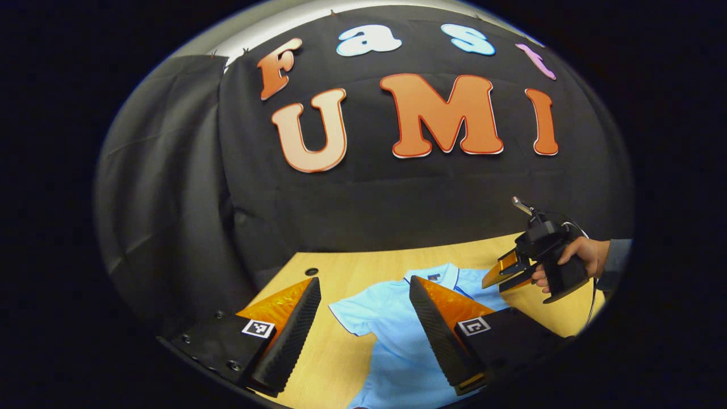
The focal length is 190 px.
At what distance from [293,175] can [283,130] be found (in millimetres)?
203

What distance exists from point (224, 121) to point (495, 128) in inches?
44.04

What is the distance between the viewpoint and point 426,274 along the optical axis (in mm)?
523

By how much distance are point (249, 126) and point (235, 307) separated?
2.951 feet

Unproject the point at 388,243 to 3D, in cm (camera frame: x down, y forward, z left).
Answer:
(15.9, 69.5, -10.0)

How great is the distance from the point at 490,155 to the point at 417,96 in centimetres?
32.3

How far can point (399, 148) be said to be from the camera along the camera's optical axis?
53.1 centimetres

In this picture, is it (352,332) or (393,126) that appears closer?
(352,332)

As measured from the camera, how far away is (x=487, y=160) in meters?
0.486

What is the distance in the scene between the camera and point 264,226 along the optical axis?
2.373 feet

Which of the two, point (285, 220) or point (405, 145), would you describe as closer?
point (405, 145)

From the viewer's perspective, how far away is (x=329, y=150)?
0.576 m

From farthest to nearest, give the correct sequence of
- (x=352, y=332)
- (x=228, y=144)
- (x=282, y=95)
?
(x=228, y=144), (x=282, y=95), (x=352, y=332)

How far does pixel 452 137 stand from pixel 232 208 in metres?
0.944

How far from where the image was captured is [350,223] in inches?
26.74

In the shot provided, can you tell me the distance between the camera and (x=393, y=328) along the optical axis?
0.336m

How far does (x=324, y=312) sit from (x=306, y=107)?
2.466 feet

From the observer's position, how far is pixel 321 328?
0.365 m

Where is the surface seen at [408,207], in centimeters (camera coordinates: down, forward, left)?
(-0.3, 61.7, -15.8)

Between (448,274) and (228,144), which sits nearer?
(448,274)

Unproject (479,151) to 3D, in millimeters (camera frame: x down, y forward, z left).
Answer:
(-211, 474, -380)

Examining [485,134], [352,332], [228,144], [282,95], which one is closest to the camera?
[352,332]

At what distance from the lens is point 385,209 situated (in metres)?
0.634
